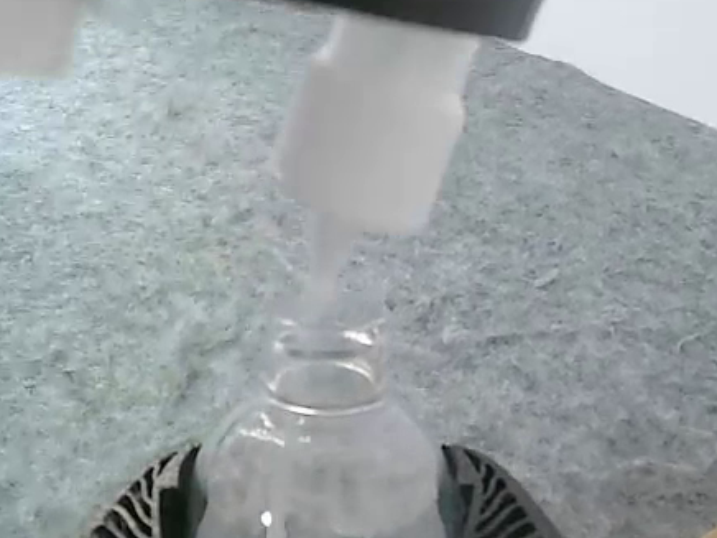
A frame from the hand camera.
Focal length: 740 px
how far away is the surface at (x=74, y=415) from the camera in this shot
25.8 centimetres
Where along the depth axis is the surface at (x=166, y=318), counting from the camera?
29.6 centimetres
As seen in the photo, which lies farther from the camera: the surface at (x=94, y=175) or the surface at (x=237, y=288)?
the surface at (x=94, y=175)
